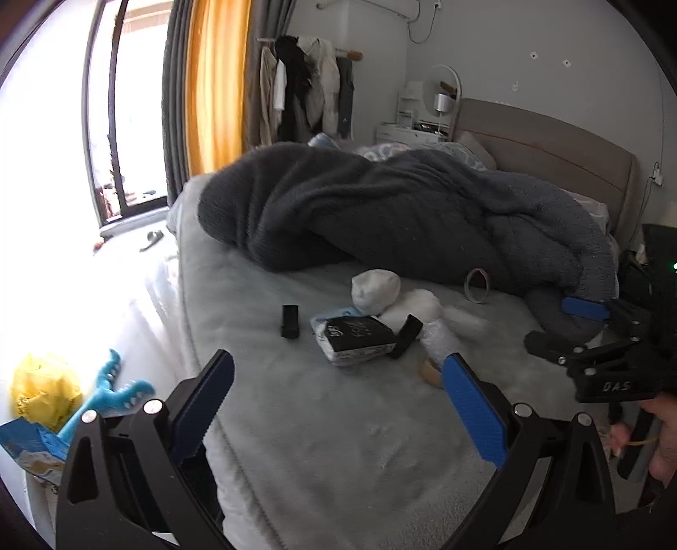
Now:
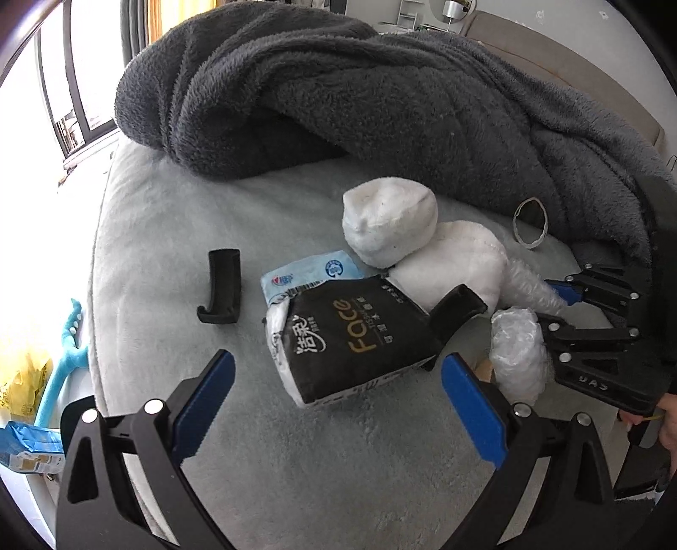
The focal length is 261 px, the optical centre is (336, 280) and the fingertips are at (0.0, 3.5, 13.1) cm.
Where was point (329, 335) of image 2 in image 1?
[344, 331]
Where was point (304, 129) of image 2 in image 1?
[329, 243]
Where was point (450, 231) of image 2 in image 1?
[409, 295]
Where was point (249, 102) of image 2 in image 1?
[299, 227]
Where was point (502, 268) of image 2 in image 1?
[436, 309]
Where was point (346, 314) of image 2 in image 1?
[352, 326]
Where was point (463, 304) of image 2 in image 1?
[411, 324]
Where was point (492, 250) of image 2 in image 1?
[430, 301]
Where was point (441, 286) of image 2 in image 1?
[402, 320]
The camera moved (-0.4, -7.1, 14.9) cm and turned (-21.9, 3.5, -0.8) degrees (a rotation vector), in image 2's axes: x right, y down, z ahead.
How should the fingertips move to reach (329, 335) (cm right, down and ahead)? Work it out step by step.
Same point in image 1: (344, 331)
Lens distortion: small
Corrected for the turn = (344, 331) rotated by (21.9, -3.5, 0.8) degrees = (328, 230)
Shift in y = 230 - 335 = -105 px
Pixels from centre = 230 - 280 = -50 px
Depth = (focal length * move down - pixels from centre * move ahead) / shift = (261 * (-7.1) - (-50) * 14.9) / (-105) = (-1853.1 - (-745)) / (-105) = -1108.1 / (-105) = 10.6 cm
Right of the camera = (x - centre x) * depth / focal length = (329 - 336) * 10.6 / 261 = -0.3 cm
Down from the camera = (y - centre y) * depth / focal length = (335 - 280) * 10.6 / 261 = 2.2 cm
Offset = (right, down, depth) - fingertips = (-0.3, 2.2, 10.6) - (0.0, 3.5, 13.1) = (-0.3, -1.3, -2.5) cm
If I closed now, would that point be between the fingertips? no
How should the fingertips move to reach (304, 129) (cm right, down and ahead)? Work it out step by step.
Same point in image 1: (329, 243)
Lens distortion: too large to triangulate
Depth by eye ~ 21.6 cm
Right of the camera ~ -3.1 cm
Down from the camera ~ -14.3 cm
Offset = (right, down, depth) - fingertips = (-3.1, -14.3, 21.6) - (0.0, 3.5, 13.1) = (-3.1, -17.8, 8.5) cm
If I closed now, would that point be between the fingertips? no
